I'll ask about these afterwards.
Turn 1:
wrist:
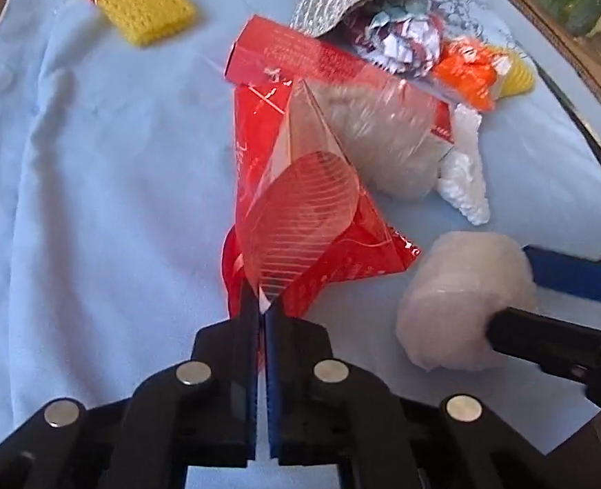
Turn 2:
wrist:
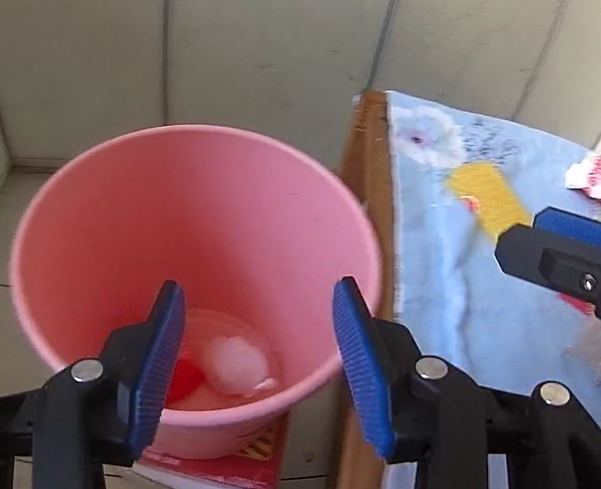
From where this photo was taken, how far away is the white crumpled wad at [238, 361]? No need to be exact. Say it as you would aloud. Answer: forty centimetres
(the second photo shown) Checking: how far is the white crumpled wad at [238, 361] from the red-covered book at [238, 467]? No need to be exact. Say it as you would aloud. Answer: eleven centimetres
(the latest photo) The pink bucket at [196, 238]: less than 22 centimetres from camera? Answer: no
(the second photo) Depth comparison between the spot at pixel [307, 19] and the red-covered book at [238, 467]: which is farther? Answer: the spot at pixel [307, 19]
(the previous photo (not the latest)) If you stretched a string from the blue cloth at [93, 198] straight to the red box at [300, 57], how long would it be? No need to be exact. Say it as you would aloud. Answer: thirteen centimetres
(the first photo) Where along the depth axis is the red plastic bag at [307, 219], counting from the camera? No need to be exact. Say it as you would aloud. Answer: twelve centimetres
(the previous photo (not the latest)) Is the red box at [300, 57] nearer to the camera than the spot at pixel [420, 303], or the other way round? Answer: the spot at pixel [420, 303]
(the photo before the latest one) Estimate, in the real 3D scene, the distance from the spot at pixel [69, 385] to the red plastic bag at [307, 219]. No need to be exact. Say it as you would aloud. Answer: ten centimetres
